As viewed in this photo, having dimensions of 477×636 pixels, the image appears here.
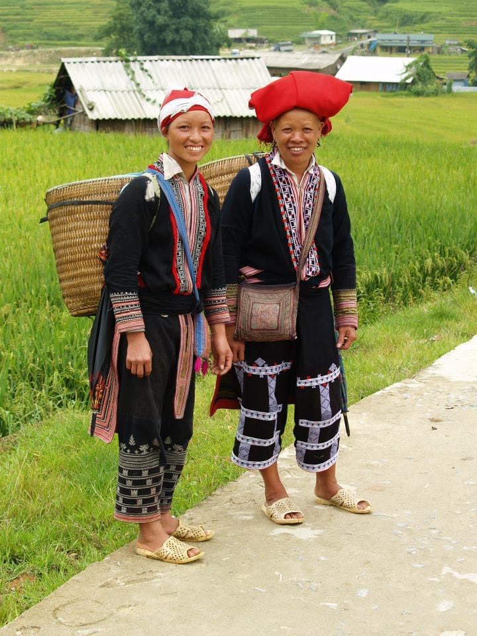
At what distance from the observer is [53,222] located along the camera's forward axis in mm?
2607

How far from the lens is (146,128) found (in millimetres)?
23188

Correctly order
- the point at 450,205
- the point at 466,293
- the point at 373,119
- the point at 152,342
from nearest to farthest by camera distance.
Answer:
1. the point at 152,342
2. the point at 466,293
3. the point at 450,205
4. the point at 373,119

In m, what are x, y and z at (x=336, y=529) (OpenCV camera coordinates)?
(0.32, 0.70, 2.79)

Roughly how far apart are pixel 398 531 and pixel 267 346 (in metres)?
0.74

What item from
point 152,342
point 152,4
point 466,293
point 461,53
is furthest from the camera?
point 461,53

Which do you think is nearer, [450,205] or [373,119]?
[450,205]

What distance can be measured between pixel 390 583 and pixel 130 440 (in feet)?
2.81

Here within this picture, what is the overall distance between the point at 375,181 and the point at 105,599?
9.11 meters

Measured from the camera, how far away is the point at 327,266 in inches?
109

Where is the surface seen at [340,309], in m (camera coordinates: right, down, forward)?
(0.35, -0.03, 2.91)

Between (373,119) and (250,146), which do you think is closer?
(250,146)

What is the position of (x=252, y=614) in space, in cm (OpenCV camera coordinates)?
(4, 79, 225)

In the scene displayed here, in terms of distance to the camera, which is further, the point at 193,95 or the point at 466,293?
the point at 466,293

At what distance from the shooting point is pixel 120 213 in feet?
7.77

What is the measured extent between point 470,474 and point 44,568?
5.26 feet

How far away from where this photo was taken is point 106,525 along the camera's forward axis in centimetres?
291

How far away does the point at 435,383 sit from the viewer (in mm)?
4352

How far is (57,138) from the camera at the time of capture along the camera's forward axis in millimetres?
17828

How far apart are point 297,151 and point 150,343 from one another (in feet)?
2.51

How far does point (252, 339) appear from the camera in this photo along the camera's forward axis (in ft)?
8.91

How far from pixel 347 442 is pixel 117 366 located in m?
1.36

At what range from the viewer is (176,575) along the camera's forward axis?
8.09 feet
